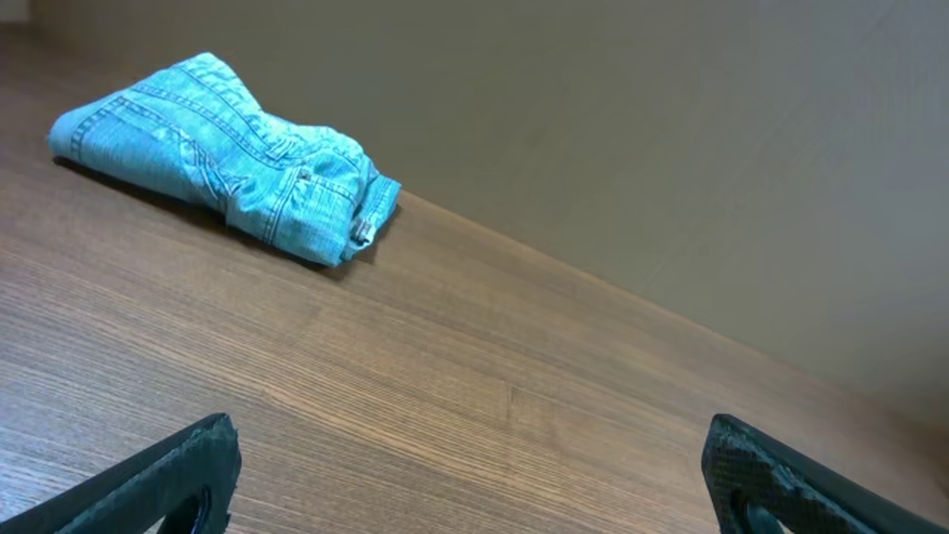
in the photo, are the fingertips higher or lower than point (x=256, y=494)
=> In the photo, the fingertips appear higher than point (x=256, y=494).
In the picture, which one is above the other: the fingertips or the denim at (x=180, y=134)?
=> In the picture, the denim at (x=180, y=134) is above the fingertips.
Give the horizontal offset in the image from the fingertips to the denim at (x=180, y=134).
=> Around 23.7 cm left.
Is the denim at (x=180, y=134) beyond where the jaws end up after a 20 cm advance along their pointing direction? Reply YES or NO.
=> YES
